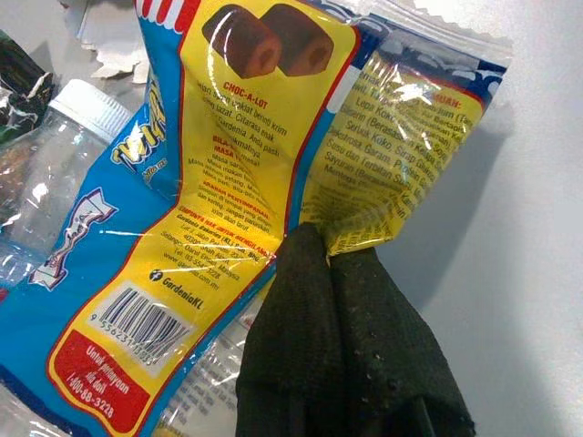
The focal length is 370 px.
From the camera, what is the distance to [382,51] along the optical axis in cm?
7.6

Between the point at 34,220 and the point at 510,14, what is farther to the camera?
the point at 34,220

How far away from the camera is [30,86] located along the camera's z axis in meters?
0.165

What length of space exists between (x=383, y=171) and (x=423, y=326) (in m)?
0.034

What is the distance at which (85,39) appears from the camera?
169mm

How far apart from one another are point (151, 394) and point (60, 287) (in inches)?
1.65

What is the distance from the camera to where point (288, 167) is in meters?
0.089

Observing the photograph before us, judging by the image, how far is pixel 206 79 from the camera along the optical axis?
0.085m

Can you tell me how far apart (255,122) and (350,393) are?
6.0 centimetres

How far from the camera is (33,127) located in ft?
0.548

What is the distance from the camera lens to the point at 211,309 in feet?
0.339

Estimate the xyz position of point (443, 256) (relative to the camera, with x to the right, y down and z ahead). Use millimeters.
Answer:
(40, 10, 101)

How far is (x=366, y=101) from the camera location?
0.078 m

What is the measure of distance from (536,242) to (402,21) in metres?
0.065

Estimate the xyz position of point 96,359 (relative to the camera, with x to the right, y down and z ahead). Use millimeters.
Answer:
(-56, 38, 102)

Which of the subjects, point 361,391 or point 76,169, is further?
point 76,169

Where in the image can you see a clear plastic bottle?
(55, 155)
